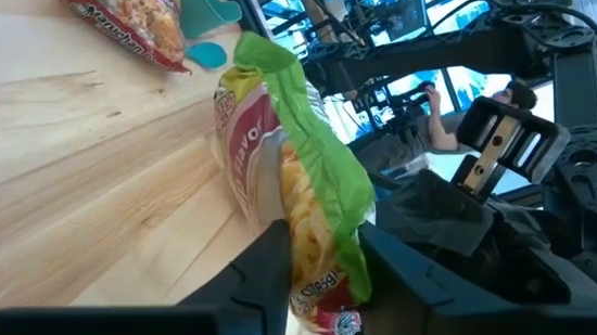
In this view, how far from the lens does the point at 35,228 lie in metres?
0.195

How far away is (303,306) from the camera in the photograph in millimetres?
95

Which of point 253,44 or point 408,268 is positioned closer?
point 408,268

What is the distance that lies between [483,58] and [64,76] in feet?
1.561

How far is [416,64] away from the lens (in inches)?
21.06

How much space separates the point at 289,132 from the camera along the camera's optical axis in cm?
10.4

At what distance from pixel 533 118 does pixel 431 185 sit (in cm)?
6.7

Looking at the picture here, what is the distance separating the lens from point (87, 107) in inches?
10.19

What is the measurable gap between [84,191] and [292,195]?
0.637 feet

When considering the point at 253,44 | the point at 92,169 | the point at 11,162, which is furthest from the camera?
the point at 92,169

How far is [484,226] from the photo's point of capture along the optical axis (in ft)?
0.655

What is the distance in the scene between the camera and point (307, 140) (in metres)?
0.102

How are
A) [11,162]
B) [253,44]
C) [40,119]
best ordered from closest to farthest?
[253,44]
[11,162]
[40,119]

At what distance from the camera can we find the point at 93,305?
0.208m

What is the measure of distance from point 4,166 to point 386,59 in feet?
1.650

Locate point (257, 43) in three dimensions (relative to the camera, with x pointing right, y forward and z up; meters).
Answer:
(-0.015, 0.126, 0.044)

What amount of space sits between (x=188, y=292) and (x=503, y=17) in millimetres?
466

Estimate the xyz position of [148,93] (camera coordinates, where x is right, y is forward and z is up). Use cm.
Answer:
(-14.2, 32.9, 7.0)

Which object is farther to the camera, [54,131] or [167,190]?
[167,190]

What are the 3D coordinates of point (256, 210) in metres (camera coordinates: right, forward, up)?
(-0.014, 0.113, -0.014)

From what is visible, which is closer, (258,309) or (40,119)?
(258,309)

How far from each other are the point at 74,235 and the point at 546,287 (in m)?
0.280

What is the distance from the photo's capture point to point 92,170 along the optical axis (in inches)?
9.56
